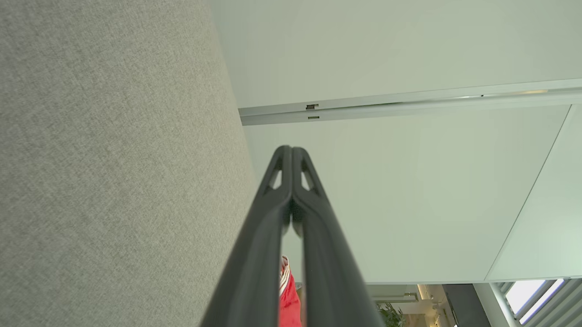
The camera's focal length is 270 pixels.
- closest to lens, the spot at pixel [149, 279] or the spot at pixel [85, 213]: the spot at pixel [85, 213]
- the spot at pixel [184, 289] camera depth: 10 in
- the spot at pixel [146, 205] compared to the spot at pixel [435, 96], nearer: the spot at pixel [146, 205]
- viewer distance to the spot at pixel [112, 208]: 7 in
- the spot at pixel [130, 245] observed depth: 7 in
